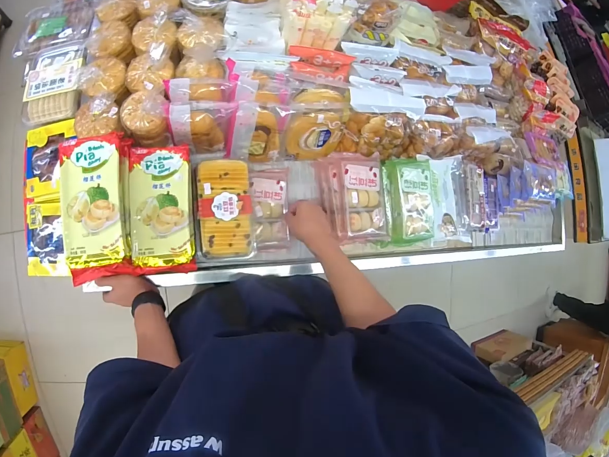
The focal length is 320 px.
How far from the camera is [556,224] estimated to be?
994 millimetres

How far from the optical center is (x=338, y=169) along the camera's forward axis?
0.646 metres

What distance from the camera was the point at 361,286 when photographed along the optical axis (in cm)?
48.4

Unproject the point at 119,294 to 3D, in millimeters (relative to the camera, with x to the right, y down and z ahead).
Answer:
(-358, 123, 532)

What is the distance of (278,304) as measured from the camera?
1.498ft

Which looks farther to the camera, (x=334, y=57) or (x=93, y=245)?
(x=334, y=57)

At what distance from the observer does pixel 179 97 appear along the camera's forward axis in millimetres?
505

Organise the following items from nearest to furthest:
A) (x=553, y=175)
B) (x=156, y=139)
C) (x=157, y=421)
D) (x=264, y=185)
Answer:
(x=157, y=421) < (x=156, y=139) < (x=264, y=185) < (x=553, y=175)

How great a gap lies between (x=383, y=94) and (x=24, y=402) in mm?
1840

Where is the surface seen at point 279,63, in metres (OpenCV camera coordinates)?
(-0.039, -0.332, 0.575)

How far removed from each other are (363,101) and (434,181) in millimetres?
237

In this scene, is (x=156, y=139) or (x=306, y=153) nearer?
(x=156, y=139)

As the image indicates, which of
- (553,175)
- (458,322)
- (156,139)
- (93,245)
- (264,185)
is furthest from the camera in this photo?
(458,322)

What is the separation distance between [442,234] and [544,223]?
0.730 m

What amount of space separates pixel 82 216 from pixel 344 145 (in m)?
0.567

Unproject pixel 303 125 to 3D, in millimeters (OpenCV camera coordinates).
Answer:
(2, -212, 635)

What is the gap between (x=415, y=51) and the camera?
2.178ft

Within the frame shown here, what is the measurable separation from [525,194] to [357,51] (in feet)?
1.958

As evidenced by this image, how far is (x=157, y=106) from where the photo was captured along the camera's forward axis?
1.546ft

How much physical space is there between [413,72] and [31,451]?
2047 millimetres

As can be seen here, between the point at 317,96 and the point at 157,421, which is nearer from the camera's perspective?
the point at 157,421

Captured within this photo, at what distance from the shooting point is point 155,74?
51.4 centimetres

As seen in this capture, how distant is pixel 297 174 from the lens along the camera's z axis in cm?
73.2
